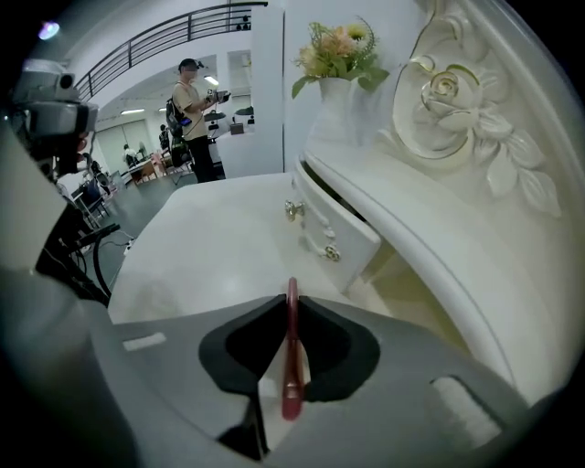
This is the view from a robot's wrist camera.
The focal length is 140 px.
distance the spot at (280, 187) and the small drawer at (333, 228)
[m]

~0.199 metres

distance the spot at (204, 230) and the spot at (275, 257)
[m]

~0.116 metres

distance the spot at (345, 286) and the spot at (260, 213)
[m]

~0.157 metres

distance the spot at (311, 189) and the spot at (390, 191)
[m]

~0.063 metres

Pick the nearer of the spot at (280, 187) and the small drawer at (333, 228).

That would be the small drawer at (333, 228).

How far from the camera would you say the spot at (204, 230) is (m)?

Depth: 0.180 metres.

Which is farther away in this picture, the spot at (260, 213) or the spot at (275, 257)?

The spot at (260, 213) is the farther one.

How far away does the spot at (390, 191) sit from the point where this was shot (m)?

Around 0.082 metres.

